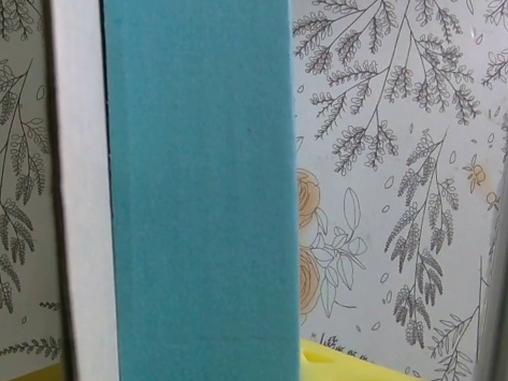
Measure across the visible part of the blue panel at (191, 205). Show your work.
Real size ≈ 2.6 cm
Edges: (111, 209), (297, 201)
Size in pixels = √((297 − 111)² + (209 − 201)²) = 186 px
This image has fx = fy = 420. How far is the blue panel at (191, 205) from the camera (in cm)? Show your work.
Distance = focal length × real size / size in pixels = 420 × 2.6 / 186 = 5.9 cm
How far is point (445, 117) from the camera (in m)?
0.210
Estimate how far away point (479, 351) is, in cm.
21.8
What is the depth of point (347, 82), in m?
0.202
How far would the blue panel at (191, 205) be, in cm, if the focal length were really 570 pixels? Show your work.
Distance = focal length × real size / size in pixels = 570 × 2.6 / 186 = 8.0 cm
